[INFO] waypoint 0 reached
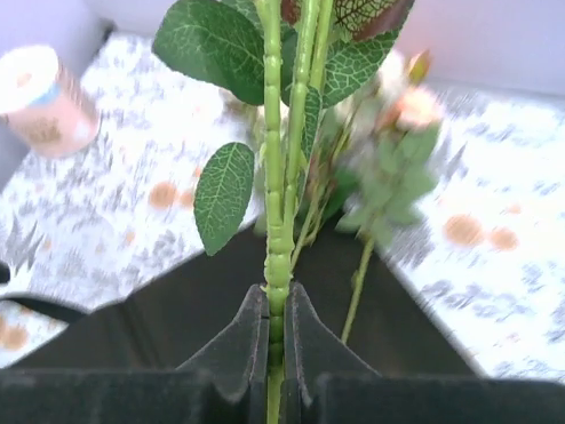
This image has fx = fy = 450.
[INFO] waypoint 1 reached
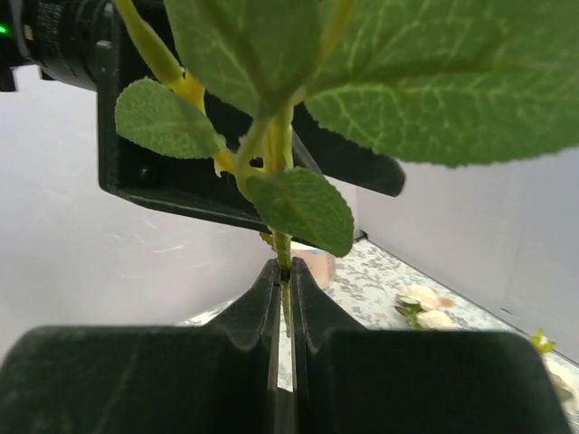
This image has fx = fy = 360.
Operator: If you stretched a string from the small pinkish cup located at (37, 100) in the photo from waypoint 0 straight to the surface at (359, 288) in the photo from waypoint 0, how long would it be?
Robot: The distance is about 44.5 cm.
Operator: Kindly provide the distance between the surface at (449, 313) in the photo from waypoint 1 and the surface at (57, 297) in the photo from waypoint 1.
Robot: My estimate is 71.6 cm.
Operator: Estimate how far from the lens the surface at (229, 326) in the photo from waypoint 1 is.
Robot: 7.8 cm or so.
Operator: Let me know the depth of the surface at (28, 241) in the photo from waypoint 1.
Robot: Around 58.1 cm.
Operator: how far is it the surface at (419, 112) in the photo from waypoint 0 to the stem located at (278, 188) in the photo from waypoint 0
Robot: ~40.9 cm
